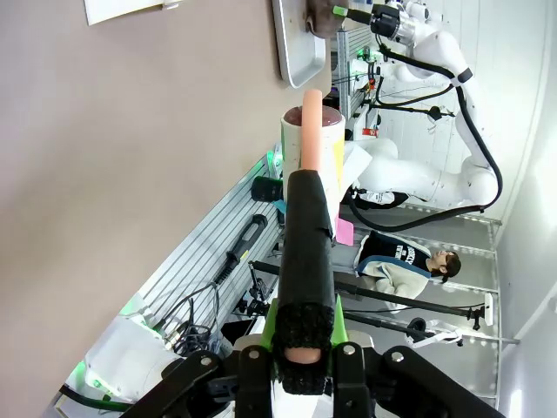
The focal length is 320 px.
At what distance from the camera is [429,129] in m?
3.35

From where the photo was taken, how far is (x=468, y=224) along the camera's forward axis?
153.51 inches

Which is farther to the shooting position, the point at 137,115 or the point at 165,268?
the point at 165,268

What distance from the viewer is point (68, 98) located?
0.837ft

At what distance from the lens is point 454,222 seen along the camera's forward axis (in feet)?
12.94

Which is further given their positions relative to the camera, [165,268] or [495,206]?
[495,206]

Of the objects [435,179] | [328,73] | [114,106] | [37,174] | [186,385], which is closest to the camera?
[186,385]

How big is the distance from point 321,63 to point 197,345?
33.60 inches

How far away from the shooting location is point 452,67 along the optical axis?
0.68 m

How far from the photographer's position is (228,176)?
571mm

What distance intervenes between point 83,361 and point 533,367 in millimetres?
3051

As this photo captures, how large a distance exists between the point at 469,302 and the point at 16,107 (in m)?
3.69

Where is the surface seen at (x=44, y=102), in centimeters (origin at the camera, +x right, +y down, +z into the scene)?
(-22.7, -10.8, 23.1)

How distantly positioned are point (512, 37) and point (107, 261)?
3.86 metres

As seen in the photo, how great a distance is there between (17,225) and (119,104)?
179 millimetres

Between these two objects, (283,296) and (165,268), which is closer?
(283,296)

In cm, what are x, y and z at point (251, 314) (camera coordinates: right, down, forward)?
(-9.5, 33.4, 100.5)

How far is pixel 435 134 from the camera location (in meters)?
3.45

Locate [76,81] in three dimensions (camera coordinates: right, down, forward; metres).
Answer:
(-0.210, -0.137, 0.258)

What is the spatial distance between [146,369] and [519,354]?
3.17m

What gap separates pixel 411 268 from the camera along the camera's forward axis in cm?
233.9

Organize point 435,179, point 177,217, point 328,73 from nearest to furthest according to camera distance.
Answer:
point 177,217, point 435,179, point 328,73

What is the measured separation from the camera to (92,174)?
1.009 ft
